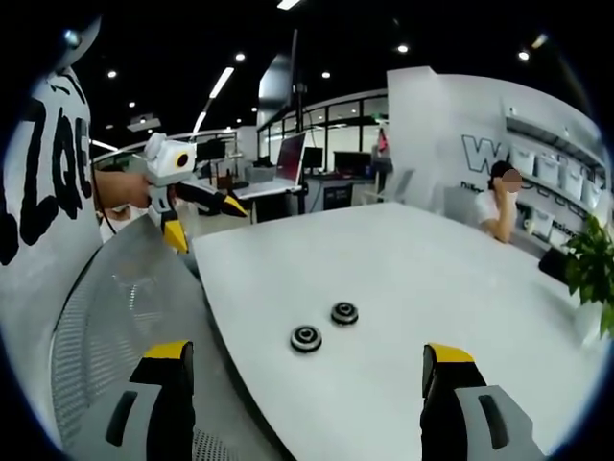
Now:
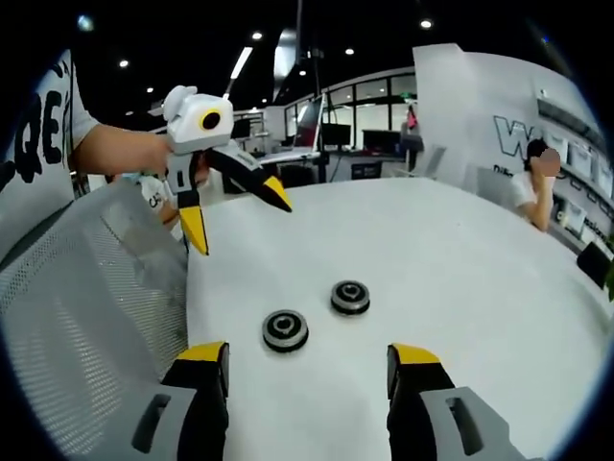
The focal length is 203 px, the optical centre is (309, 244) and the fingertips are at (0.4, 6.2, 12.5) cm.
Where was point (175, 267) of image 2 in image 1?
[190, 288]
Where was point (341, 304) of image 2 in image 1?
[339, 318]
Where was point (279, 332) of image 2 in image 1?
[303, 340]
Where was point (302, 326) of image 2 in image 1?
[318, 333]
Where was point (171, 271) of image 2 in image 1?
[186, 291]
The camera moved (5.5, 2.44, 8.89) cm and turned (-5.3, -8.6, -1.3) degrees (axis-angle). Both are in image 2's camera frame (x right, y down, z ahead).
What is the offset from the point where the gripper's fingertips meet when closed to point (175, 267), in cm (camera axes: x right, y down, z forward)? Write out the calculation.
In image 1: (190, 288)
Lens distortion: too large to triangulate
Depth ≈ 26.9 cm
Right of the camera ≈ -21.3 cm
Down from the camera ≈ 3.7 cm
Offset = (right, down, depth) − fingertips = (-21.3, 3.7, 26.9) − (0.4, 6.2, 12.5) = (-21.7, -2.5, 14.4) cm
If I closed now, would that point be between the fingertips? no
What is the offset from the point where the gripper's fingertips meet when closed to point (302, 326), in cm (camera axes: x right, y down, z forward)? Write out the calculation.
In image 1: (318, 333)
Lens distortion: small
Corrected for the turn = (318, 333) rotated by (5.3, 8.6, 1.3) degrees = (346, 313)
Parallax in x = 346 − 302 = 44 px
Pixels from centre = 346 − 309 = 37 px
Depth = (focal length × move right − pixels from centre × move ahead) ÷ parallax = (203 × 5.5 − 37 × 8.89) ÷ 44 = (1116.5 − 328.93) ÷ 44 = 787.57 ÷ 44 = 17.9 cm
Right of the camera ≈ -0.6 cm
Down from the camera ≈ 7.7 cm
Offset = (right, down, depth) − fingertips = (-0.6, 7.7, 17.9) − (0.4, 6.2, 12.5) = (-1.0, 1.5, 5.4) cm
If I closed now, would that point be between the fingertips? no
